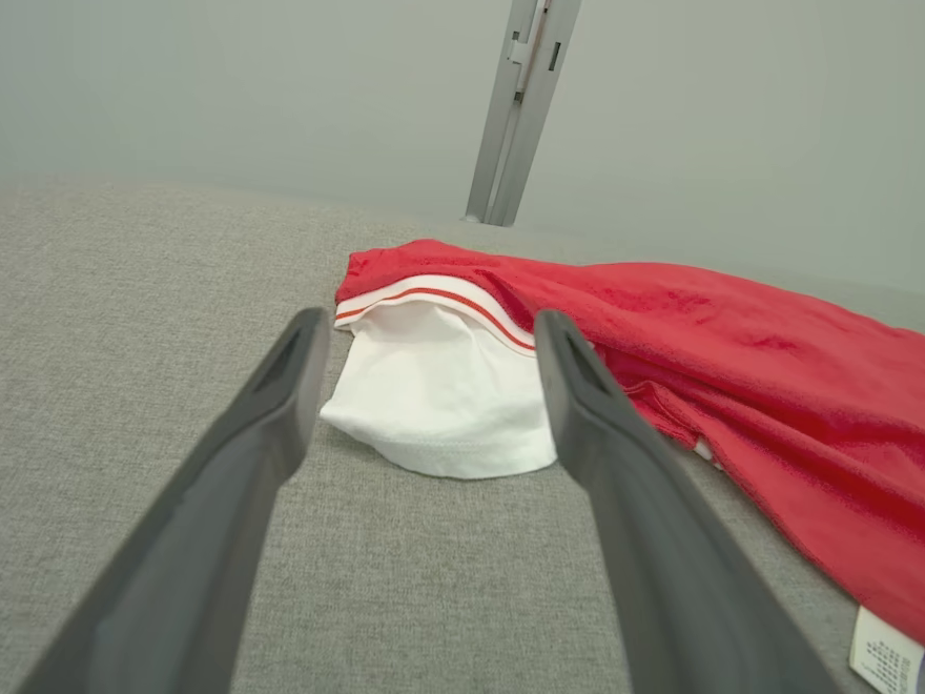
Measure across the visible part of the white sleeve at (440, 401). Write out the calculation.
Actual size ~ 9.5 cm
Edge pixels: (433, 476), (454, 278)
Size in pixels = sqrt((454 - 433)**2 + (476 - 278)**2) = 199 px
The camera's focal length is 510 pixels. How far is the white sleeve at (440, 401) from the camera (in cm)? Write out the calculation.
Distance from the camera = focal length * actual size / size in pixels = 510 * 9.5 / 199 = 24.3 cm
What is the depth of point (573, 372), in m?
0.09
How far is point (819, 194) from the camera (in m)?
0.78
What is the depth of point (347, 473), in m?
0.21
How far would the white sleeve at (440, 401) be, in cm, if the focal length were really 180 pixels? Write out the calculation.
Distance from the camera = focal length * actual size / size in pixels = 180 * 9.5 / 199 = 8.6 cm
